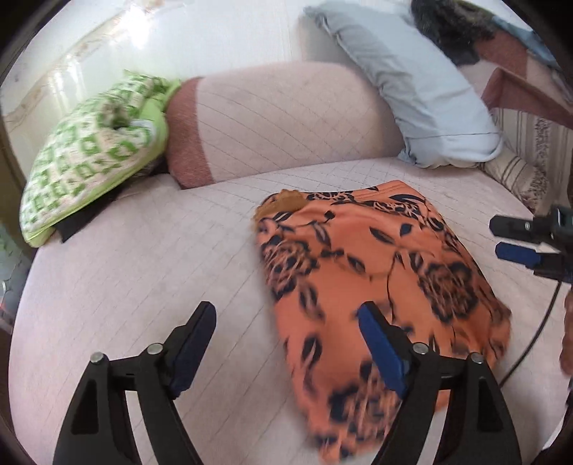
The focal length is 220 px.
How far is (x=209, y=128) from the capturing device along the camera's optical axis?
1.211ft

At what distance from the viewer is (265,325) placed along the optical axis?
0.690 ft

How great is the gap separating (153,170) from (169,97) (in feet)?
0.614

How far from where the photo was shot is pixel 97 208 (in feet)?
1.166

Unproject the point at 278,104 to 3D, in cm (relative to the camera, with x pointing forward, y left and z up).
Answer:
(37.0, 1.3, 27.8)

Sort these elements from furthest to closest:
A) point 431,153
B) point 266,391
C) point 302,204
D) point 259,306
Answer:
point 431,153
point 302,204
point 259,306
point 266,391

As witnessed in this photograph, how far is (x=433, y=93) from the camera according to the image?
0.274 m

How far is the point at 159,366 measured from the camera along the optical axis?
64mm

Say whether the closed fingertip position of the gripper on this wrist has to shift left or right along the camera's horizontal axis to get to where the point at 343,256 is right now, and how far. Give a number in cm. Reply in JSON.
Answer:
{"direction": "right", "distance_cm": 6.1}

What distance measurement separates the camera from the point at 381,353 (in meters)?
0.082

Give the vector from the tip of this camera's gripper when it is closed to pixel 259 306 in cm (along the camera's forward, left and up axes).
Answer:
(9.6, 2.7, -2.9)

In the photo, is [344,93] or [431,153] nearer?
[431,153]

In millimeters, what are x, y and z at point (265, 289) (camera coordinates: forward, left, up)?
(241, 22, -49)

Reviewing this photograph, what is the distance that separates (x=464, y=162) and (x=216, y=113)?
1.679 feet

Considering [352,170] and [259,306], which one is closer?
[259,306]

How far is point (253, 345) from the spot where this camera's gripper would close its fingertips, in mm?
95

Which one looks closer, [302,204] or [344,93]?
[302,204]

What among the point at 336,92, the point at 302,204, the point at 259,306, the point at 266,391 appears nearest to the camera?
the point at 266,391

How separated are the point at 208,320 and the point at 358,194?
0.270 metres

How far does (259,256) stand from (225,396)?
0.171 metres

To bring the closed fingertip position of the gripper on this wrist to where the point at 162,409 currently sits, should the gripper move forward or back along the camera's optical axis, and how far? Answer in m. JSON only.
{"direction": "back", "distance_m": 0.087}

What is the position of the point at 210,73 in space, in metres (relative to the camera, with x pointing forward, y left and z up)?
(0.494, 0.232, 0.533)

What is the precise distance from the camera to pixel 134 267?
276 millimetres

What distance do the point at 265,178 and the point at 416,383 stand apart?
1.327 ft

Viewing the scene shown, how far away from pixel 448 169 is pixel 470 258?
33.9cm

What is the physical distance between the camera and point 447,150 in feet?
0.967

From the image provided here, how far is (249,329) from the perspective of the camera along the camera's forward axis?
20.7 cm
